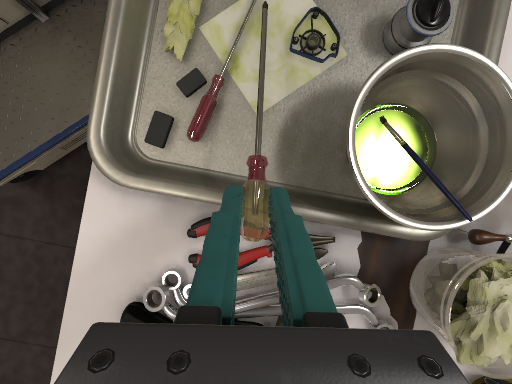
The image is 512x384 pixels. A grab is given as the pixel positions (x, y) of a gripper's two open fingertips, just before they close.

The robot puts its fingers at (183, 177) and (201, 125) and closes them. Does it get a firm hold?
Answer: No

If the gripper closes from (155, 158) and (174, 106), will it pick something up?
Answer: Yes

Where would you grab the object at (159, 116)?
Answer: [[154, 153], [168, 108]]

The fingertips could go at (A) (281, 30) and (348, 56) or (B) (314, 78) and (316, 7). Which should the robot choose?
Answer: A

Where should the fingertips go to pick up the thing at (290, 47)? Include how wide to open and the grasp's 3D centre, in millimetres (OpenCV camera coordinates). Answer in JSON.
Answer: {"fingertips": [[288, 20], [344, 61]], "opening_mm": 62, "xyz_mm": [55, -137, 229]}

